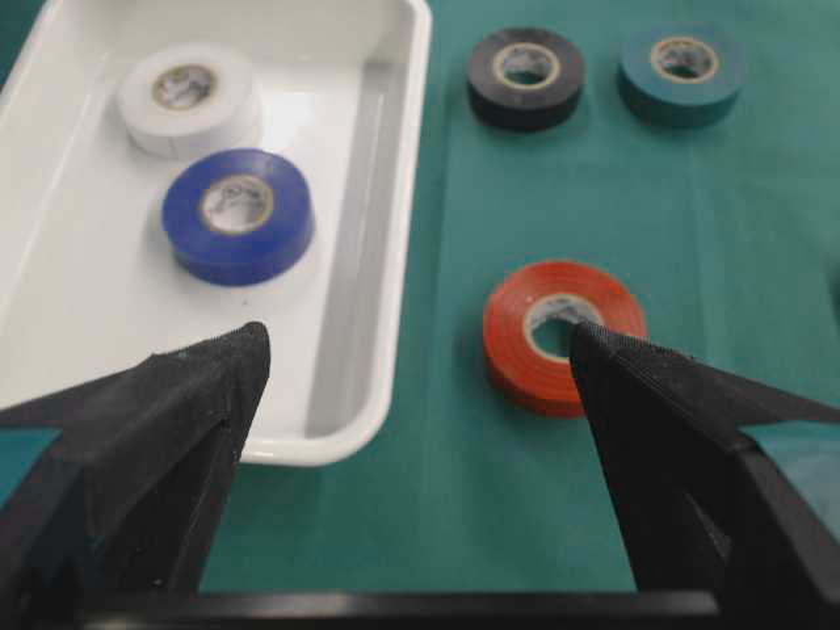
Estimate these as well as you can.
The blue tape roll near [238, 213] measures 72 millimeters across.
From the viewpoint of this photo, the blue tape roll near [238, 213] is 440 millimeters away.
